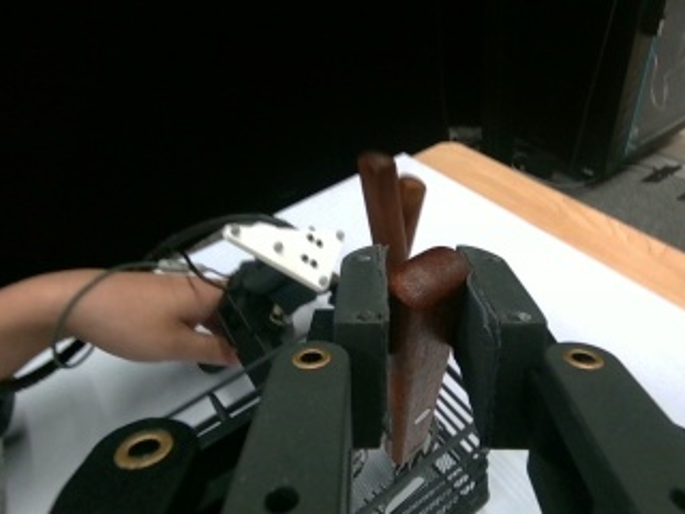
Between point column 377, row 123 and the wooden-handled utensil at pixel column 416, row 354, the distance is 1351 mm.
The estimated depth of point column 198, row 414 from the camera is 380 mm.
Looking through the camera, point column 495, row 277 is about 86 mm away.
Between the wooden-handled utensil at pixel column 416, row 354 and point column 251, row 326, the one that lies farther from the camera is point column 251, row 326.
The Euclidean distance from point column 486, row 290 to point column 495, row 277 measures 6 mm.
